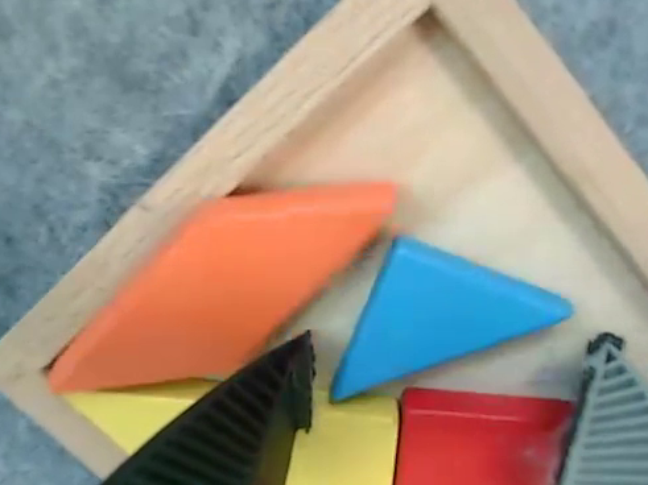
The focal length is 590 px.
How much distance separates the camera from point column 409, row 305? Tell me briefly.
Point column 409, row 305 appears at a camera distance of 4.2 in.
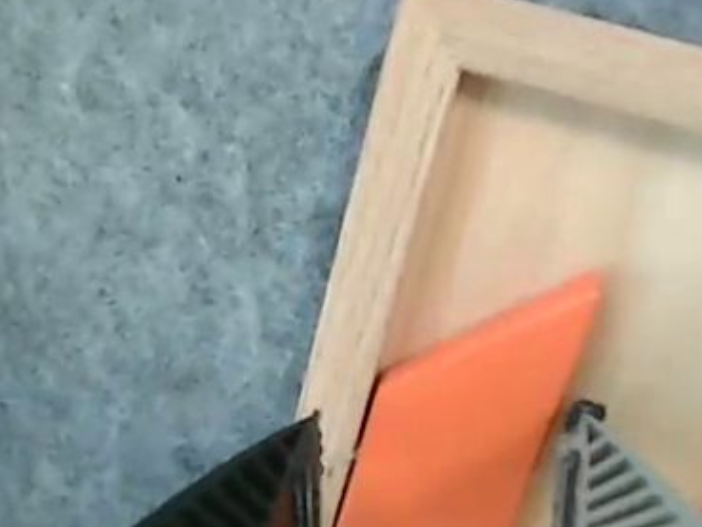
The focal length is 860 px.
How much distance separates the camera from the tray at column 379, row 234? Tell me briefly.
The tray at column 379, row 234 appears at a camera distance of 4.7 in.
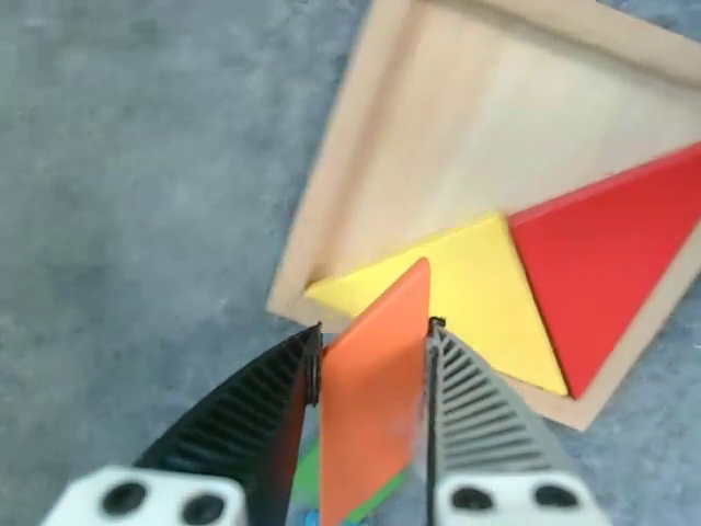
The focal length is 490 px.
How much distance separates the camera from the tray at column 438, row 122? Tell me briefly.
The tray at column 438, row 122 appears at a camera distance of 6.0 in.
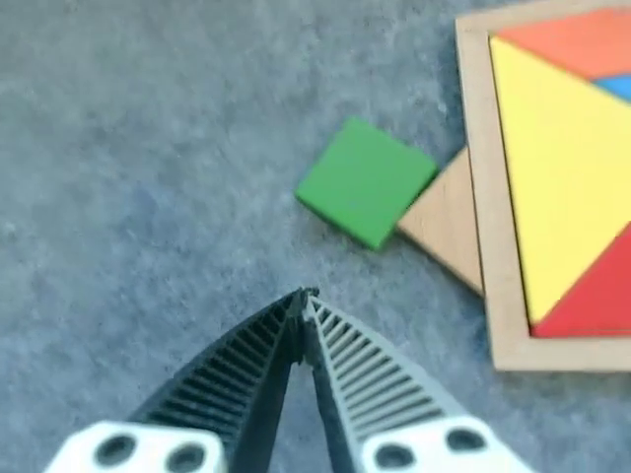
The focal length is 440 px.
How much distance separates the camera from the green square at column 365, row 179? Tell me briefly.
The green square at column 365, row 179 appears at a camera distance of 6.0 in.
